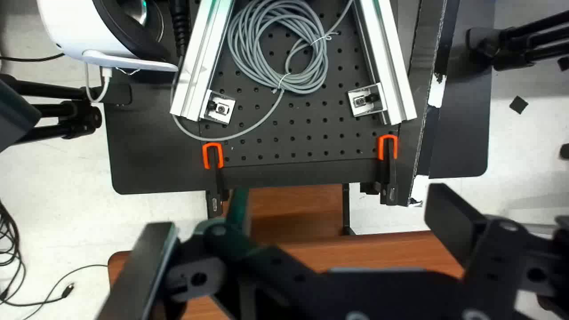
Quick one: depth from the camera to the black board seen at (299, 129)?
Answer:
~506 mm.
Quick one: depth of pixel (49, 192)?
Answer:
~1214 mm.
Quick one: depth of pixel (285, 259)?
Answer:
~92 mm.
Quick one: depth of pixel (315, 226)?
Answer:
~924 mm.
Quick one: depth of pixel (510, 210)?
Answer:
~1344 mm.
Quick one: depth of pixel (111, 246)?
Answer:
~1245 mm.
